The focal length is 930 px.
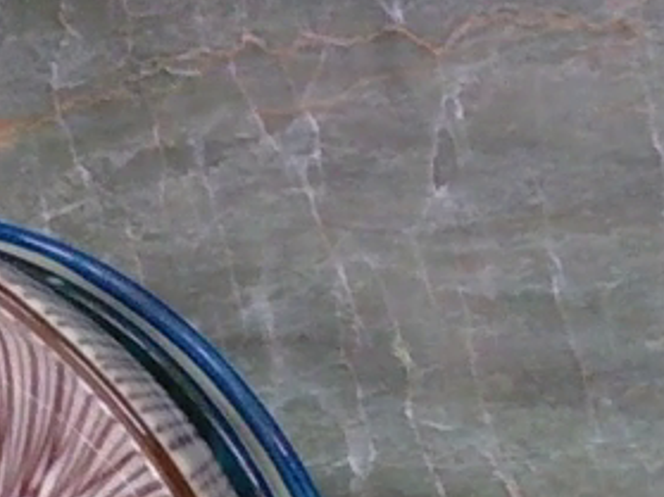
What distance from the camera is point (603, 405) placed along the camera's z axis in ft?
0.477

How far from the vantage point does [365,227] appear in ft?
0.514

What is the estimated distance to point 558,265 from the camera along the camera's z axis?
0.488 ft

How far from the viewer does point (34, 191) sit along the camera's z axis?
0.172 m

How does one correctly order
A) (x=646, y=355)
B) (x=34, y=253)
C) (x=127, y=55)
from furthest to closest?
1. (x=127, y=55)
2. (x=646, y=355)
3. (x=34, y=253)

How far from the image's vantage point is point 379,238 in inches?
6.13

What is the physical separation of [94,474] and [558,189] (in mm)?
83

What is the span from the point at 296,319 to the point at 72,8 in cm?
7.2

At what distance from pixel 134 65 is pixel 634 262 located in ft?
0.303

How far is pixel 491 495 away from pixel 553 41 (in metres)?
0.073

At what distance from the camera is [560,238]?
0.149 meters

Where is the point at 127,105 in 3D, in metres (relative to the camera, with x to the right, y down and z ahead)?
(-0.037, -0.026, 0.169)

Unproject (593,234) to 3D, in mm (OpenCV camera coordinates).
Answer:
(41, -2, 148)

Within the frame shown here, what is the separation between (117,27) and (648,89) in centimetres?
9.2

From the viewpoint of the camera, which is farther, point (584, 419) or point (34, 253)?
point (584, 419)

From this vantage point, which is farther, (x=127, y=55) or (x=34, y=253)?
(x=127, y=55)

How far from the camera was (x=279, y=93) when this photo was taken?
0.531 ft

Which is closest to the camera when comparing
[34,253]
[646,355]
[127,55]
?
[34,253]

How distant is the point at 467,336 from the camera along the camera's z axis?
0.151m

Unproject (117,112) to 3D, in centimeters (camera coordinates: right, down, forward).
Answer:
(-3.9, -2.4, 16.9)

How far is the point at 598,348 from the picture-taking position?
0.146m
